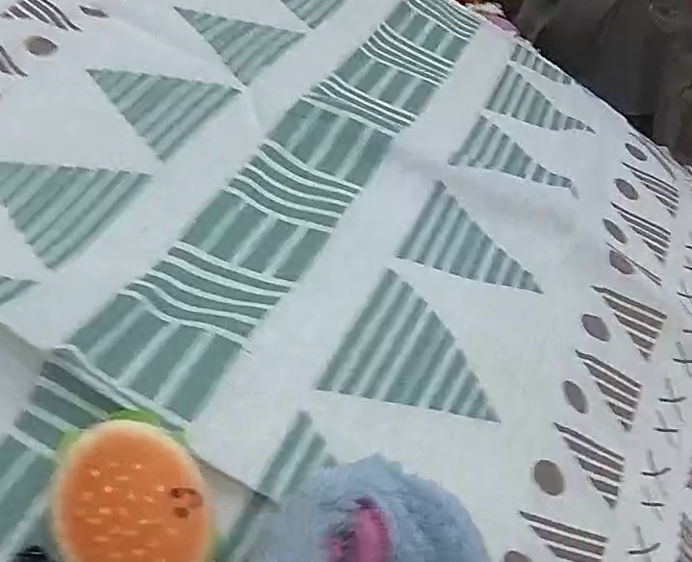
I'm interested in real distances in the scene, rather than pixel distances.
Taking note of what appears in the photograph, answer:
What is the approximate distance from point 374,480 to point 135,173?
19.8 cm

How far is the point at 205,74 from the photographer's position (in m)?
0.372

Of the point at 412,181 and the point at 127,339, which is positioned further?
the point at 412,181

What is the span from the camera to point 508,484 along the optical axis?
0.898ft

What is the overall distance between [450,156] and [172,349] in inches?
7.94

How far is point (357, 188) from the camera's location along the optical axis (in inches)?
13.73

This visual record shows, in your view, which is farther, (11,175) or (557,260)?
(557,260)

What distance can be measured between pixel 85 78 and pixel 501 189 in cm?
22.3

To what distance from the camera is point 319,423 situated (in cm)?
25.4

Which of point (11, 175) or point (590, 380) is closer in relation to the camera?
point (11, 175)

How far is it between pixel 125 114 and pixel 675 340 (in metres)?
0.308

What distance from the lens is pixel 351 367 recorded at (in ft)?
0.894

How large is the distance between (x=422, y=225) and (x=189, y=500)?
0.191 metres

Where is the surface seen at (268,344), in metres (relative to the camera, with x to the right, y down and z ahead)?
(-0.029, 0.024, 0.266)

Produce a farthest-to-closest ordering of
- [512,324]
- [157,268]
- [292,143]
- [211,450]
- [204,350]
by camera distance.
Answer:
[292,143], [512,324], [157,268], [204,350], [211,450]

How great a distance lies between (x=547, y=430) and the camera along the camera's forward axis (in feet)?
0.979

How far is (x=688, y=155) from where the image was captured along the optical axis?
78.8cm

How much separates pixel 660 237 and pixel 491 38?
187 mm

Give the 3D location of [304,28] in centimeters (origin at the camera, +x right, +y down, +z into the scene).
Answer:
(-2.0, -15.9, 43.1)

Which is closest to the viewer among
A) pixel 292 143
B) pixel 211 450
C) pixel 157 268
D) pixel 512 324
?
pixel 211 450

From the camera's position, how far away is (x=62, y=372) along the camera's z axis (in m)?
0.231

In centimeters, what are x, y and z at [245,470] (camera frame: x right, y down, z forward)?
(-3.3, 6.3, 23.2)

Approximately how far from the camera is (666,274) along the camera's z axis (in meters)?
0.406
